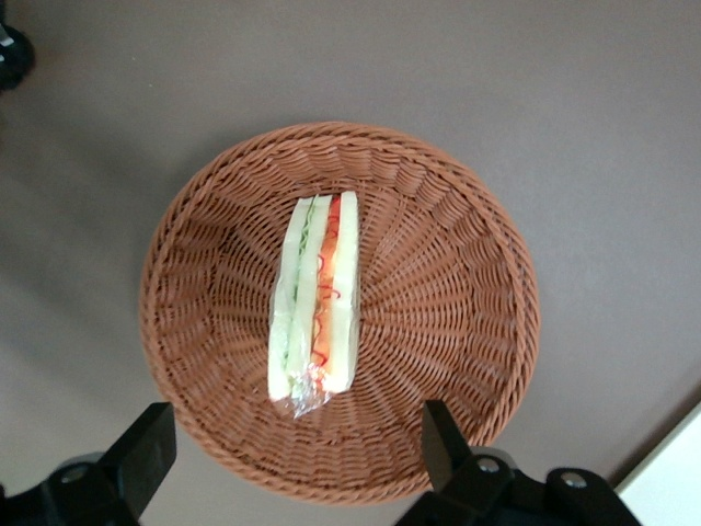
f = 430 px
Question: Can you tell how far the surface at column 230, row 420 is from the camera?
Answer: About 35.1 cm.

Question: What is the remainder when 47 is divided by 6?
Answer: The remainder is 5.

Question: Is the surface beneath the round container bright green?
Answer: No, it is grey.

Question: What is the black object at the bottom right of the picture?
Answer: It is one of the fingers of the gripper.

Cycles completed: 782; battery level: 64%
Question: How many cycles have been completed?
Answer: A total of 782 cycles have been completed.

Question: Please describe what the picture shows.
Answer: A wrapped sandwich with white bread and a red and green filling lies in a round brown wicker basket on a grey surface, with black gripper fingers visible at the bottom edge.

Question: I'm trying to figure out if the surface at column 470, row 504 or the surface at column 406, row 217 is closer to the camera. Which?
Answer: Closer: the surface at column 470, row 504

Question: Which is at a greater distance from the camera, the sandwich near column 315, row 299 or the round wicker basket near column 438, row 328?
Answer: The round wicker basket, it's more distant.

